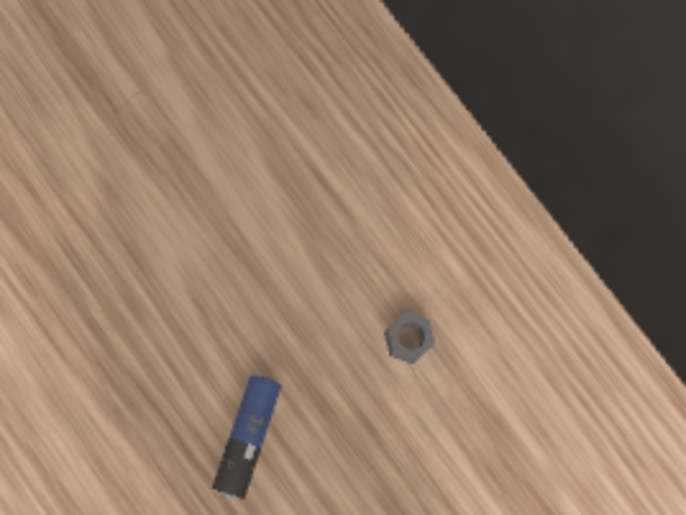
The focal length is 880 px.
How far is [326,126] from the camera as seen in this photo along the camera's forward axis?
422 millimetres

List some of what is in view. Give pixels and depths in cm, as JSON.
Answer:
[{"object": "battery", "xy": [247, 436], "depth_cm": 36.0}, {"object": "nut", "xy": [408, 324], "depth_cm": 39.1}]

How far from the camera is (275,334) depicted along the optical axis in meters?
0.39

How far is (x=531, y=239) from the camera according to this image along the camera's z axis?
1.368 ft

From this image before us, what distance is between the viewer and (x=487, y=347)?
0.40m

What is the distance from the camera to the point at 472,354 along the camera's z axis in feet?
1.30

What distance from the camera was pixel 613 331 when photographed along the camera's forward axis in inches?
16.07

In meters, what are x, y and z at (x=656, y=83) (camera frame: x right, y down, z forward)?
(0.290, -0.159, 0.816)

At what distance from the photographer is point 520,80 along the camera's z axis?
3.287ft

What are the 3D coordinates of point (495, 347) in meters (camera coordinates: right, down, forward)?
(0.070, 0.041, 0.399)

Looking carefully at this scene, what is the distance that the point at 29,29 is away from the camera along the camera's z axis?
1.372ft
